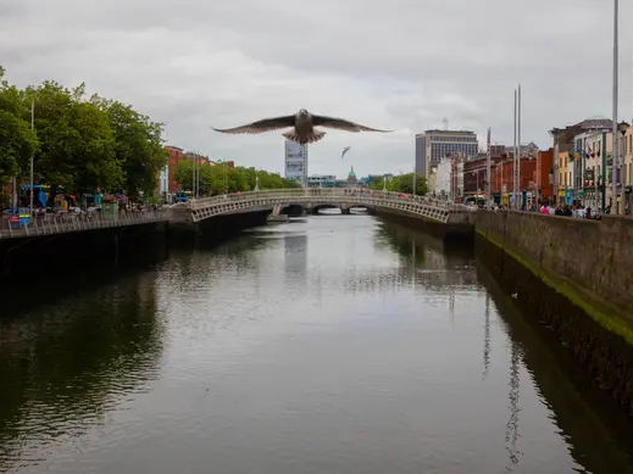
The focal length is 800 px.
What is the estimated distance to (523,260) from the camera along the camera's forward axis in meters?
36.4

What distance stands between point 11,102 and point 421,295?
2217 cm

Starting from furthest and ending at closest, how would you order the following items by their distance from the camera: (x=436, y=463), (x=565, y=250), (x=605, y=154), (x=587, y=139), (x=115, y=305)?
(x=587, y=139), (x=605, y=154), (x=115, y=305), (x=565, y=250), (x=436, y=463)

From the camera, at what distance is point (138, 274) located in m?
43.6

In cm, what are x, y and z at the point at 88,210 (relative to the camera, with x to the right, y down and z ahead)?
(-1488, -175, 5209)

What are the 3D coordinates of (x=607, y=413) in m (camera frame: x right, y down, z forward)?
(6.06, 3.68, 16.49)

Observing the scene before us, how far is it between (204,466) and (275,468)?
1.23m

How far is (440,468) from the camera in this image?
13698 millimetres

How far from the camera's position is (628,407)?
52.3 ft

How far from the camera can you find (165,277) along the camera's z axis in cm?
4214

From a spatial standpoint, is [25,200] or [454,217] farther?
[454,217]

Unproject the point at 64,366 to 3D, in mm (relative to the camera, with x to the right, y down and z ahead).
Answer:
(-6606, 3383, 20895)

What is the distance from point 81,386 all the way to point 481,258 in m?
38.8

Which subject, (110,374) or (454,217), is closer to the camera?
(110,374)

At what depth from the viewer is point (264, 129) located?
1326 inches

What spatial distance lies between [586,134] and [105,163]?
4360 centimetres

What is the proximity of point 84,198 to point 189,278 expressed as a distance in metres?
24.4

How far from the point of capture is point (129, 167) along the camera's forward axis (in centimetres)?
6090

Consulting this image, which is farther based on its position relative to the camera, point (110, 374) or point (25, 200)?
point (25, 200)

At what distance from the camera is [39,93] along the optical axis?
4958 cm

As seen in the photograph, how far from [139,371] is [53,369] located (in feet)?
7.30

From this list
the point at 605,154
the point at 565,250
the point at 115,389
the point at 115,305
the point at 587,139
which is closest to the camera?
the point at 115,389

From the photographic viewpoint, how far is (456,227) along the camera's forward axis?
67.7 m
